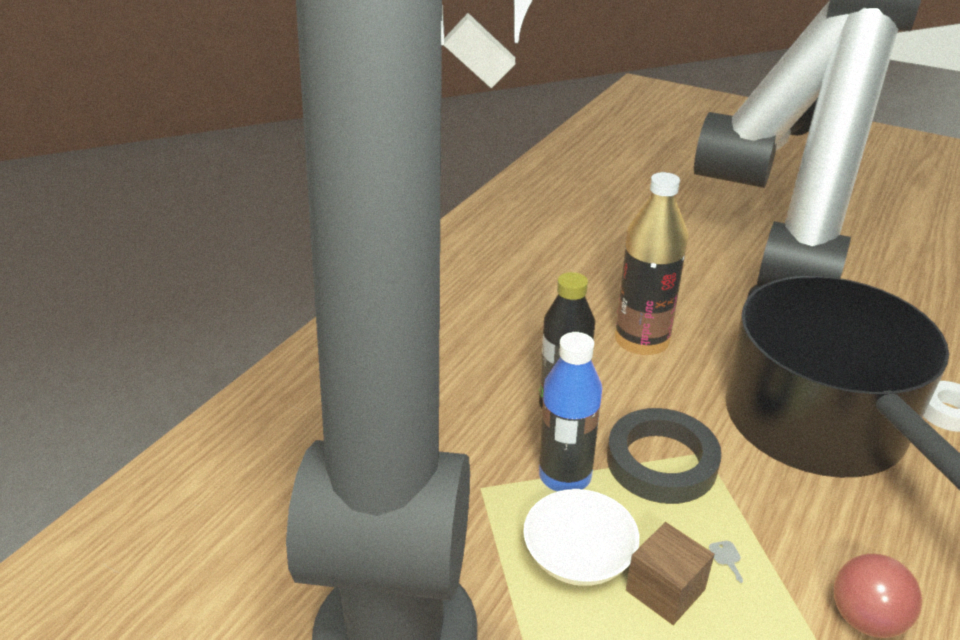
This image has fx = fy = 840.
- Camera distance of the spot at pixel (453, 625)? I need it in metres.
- It's about 0.673 meters away.
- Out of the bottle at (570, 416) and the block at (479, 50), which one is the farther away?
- The block is further away.
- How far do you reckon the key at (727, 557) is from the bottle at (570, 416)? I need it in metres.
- About 0.192 meters apart.
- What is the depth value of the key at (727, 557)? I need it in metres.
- Looks like 0.766 meters.
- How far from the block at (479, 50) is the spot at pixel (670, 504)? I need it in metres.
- About 0.517 meters, straight-line.
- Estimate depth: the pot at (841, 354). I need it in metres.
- I'd say 0.980 meters.
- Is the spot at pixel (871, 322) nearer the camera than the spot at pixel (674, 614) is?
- no
